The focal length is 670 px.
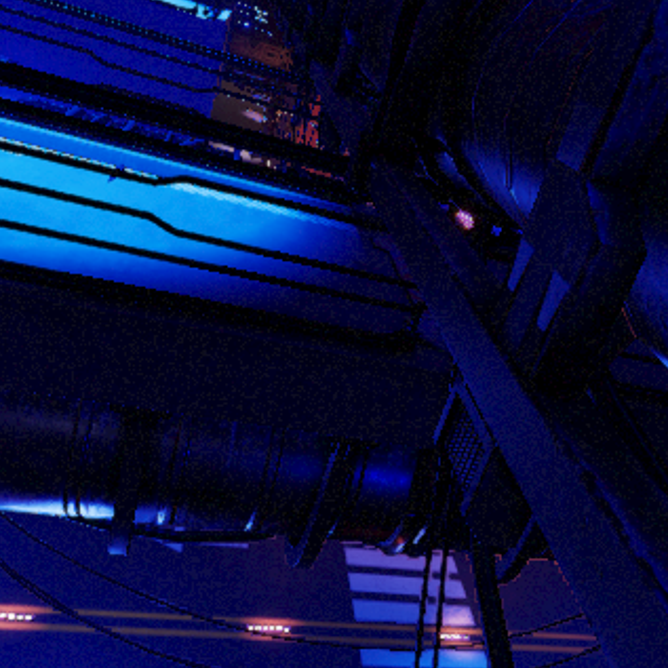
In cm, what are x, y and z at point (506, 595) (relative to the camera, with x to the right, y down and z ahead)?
(569, 850, 2141)

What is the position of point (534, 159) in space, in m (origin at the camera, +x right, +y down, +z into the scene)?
(0.78, -0.67, 2.52)

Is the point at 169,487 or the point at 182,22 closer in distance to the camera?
the point at 169,487

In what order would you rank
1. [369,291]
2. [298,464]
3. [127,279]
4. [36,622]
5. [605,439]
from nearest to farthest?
[605,439] → [127,279] → [298,464] → [369,291] → [36,622]

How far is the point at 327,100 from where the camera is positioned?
622 cm

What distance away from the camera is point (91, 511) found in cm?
563

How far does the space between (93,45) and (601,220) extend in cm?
1887

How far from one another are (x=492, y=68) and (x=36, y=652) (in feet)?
57.6

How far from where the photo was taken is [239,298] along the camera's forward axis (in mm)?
5455

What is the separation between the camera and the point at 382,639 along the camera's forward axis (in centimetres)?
1881

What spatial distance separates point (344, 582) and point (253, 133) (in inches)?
723

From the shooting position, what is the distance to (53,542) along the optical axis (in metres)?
19.4

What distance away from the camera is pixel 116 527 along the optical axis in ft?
17.9

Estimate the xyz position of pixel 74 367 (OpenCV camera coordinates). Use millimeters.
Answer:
(-1627, 215, 4563)

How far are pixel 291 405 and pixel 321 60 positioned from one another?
5175mm

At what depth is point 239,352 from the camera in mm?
4623

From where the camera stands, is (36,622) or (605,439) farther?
(36,622)

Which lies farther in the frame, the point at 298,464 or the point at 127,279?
the point at 298,464

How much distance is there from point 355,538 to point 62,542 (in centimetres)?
1571

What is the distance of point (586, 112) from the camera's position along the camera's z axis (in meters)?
1.55

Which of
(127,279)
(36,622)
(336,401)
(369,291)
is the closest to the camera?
(336,401)

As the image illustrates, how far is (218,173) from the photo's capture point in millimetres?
7904

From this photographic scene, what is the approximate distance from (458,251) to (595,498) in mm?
1415
